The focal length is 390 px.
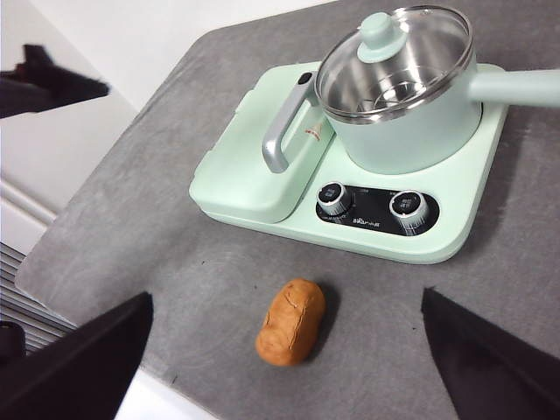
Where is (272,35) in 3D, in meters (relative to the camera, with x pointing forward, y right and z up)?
(0.881, -0.032, 0.386)

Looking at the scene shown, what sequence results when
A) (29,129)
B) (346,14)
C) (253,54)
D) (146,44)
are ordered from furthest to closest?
(29,129) > (146,44) > (253,54) > (346,14)

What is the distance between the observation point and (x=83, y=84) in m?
0.346

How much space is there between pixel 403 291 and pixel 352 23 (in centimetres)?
55.7

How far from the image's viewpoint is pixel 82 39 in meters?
1.373

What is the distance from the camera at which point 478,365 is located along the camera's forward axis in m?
0.092

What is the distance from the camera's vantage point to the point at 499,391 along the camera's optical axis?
0.085 metres

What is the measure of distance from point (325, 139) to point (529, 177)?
22.4 cm

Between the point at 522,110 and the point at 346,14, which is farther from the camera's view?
the point at 346,14

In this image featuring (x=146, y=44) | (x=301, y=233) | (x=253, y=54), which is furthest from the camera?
(x=146, y=44)

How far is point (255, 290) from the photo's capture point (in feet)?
1.622

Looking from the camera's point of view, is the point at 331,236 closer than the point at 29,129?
Yes

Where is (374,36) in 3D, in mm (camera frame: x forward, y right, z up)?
(363, 80, 158)

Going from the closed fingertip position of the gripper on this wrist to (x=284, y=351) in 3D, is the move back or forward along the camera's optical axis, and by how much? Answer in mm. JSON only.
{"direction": "forward", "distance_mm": 258}

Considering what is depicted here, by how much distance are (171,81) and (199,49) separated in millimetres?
119

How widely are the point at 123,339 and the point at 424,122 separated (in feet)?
1.081

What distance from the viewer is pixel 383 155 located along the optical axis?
0.402 metres

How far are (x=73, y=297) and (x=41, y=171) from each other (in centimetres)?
97.9

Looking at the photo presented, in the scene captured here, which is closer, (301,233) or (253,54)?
(301,233)

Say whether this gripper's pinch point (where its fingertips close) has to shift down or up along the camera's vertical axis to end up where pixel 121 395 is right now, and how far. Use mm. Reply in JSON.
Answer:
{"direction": "down", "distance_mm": 20}

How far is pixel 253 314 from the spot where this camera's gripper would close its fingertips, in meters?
0.368

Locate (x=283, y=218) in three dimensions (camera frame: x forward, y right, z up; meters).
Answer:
(0.459, -0.004, -0.011)

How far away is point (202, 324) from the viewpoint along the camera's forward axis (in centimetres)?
50.4

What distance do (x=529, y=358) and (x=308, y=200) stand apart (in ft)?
1.253

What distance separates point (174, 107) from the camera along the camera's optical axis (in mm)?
906

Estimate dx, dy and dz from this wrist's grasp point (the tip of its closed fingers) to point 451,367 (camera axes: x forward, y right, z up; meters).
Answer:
(-0.019, 0.042, -0.012)

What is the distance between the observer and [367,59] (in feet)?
1.250
